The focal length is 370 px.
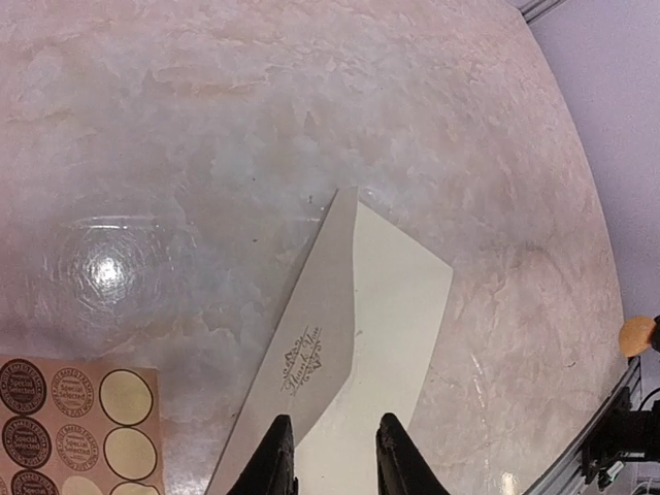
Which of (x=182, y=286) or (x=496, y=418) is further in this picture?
(x=496, y=418)

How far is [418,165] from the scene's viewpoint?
278mm

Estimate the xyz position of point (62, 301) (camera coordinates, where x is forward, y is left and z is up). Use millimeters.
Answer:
(143, 131, -26)

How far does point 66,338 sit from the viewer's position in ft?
0.460

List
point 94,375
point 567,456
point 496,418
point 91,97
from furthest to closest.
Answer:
point 567,456 > point 496,418 > point 91,97 > point 94,375

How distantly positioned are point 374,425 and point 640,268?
1.958 ft

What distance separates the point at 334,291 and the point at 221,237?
2.89 inches

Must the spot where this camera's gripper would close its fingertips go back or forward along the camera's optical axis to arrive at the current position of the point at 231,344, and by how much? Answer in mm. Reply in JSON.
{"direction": "forward", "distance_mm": 87}

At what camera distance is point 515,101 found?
1.325ft

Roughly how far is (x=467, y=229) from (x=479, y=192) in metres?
0.045

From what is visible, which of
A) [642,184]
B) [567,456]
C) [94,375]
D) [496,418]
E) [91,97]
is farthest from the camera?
[642,184]

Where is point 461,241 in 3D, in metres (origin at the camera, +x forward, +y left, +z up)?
(0.283, -0.106, 0.005)

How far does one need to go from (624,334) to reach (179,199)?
0.844 feet

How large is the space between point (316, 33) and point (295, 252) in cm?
18.2

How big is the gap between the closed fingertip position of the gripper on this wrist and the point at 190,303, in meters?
0.111

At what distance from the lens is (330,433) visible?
19.5 cm

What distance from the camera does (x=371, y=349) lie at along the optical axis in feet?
0.718

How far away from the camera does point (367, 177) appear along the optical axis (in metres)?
0.248

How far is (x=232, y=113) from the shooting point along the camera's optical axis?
0.209 meters

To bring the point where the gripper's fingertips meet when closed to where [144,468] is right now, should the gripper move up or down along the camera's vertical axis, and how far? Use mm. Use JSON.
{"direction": "down", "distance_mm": 53}

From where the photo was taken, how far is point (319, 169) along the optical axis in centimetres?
23.1

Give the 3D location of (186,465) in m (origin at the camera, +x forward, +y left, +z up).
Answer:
(0.153, 0.074, -0.111)

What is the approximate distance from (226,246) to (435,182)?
0.177 m

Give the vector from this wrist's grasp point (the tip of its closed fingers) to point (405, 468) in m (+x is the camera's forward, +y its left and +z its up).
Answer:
(-0.029, -0.014, 0.005)

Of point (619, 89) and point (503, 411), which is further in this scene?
point (619, 89)

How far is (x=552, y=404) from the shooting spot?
0.312m

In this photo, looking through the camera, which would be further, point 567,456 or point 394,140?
point 567,456
